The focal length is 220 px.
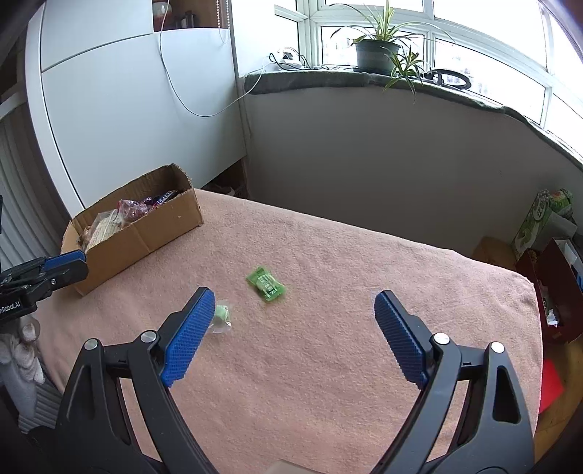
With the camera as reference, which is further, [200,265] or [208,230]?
[208,230]

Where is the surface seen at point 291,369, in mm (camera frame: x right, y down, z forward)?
(-2, 126, 176)

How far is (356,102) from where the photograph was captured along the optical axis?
1.827 ft

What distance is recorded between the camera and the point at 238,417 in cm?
13.9

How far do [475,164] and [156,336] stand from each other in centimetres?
77.2

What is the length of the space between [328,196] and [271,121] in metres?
0.338

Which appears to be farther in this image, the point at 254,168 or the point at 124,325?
the point at 254,168

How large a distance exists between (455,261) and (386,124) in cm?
47.3

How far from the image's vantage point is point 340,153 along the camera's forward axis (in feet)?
2.247

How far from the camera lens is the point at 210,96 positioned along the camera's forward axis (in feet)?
1.938

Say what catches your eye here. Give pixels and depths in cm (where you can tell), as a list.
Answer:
- smaller pale green wrapped sweet (222,315): 21.0 cm
- green carton (539,222)
- cardboard box (146,233): 27.0 cm
- pink-covered table (328,346): 19.0 cm
- green candy packet (266,285): 24.2 cm
- potted plant (379,51): 46.6 cm

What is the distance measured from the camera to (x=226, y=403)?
0.148 m

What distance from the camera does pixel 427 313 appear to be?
20.0 cm

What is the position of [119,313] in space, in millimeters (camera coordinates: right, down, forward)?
(-224, 107, 211)

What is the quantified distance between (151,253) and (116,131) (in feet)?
1.110

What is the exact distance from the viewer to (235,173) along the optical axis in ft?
2.937

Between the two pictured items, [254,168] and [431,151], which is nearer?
[431,151]

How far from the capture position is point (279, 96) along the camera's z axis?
0.647 meters
